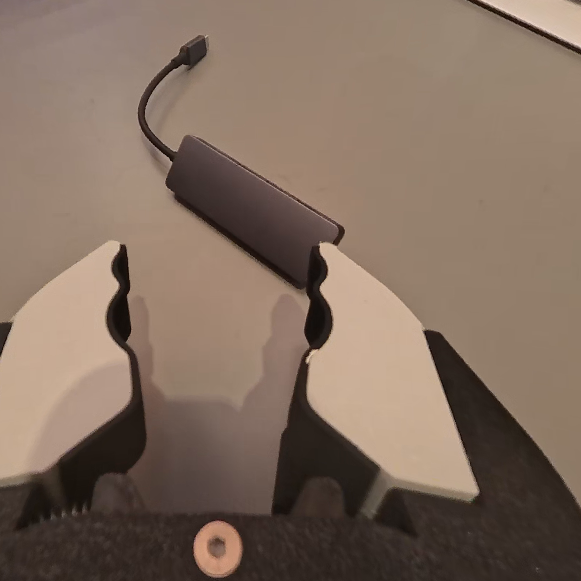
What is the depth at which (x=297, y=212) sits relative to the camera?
0.616 ft

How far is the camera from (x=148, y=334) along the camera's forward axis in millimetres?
181

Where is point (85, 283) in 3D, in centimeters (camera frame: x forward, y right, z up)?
(9.5, -5.3, 0.2)

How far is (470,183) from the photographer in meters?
0.237

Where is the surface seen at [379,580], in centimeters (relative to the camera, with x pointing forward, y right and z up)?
(5.1, 1.0, -3.4)

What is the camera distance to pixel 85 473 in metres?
0.061

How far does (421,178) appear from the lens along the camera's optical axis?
238 mm

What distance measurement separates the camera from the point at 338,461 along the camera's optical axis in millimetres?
71

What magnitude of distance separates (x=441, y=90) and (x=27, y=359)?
0.288m

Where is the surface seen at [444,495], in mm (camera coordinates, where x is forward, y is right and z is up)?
(66, 22, -30)

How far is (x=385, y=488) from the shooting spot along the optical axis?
0.066 m

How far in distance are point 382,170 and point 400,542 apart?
8.39 inches

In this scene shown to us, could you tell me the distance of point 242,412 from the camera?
16.9cm

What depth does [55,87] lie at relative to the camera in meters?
0.262
